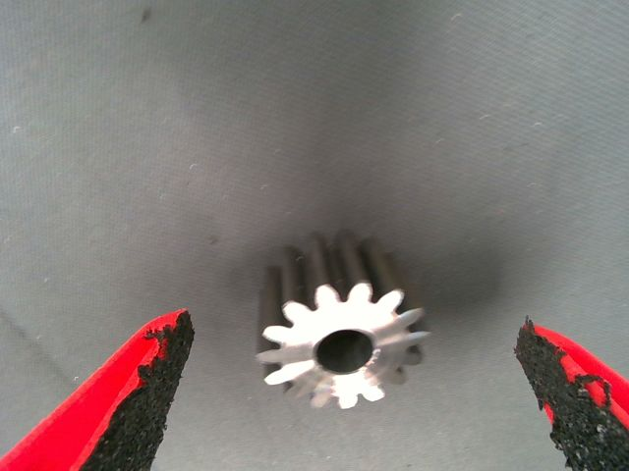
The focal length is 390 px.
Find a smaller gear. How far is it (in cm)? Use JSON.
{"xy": [348, 342], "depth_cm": 10.0}
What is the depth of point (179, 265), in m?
0.107
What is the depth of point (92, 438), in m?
0.060
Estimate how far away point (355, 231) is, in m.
0.109
